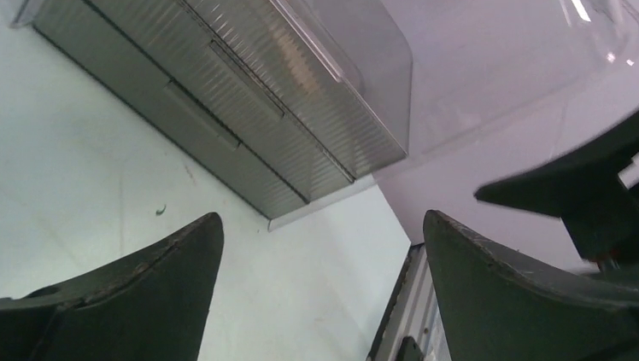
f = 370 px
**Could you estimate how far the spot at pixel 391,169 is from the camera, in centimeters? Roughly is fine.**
29 cm.

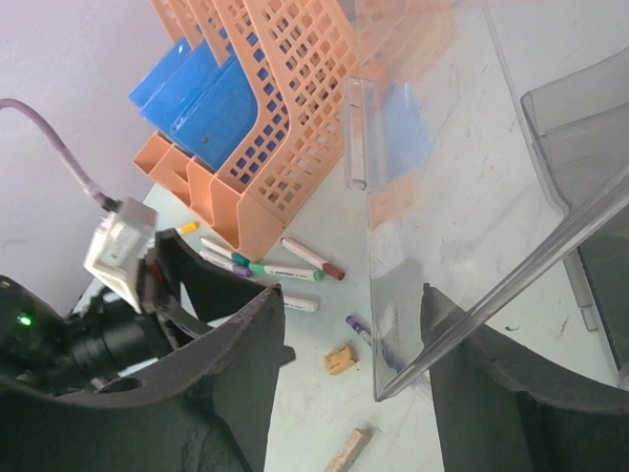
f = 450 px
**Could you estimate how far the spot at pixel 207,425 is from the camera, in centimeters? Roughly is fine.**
7 cm.

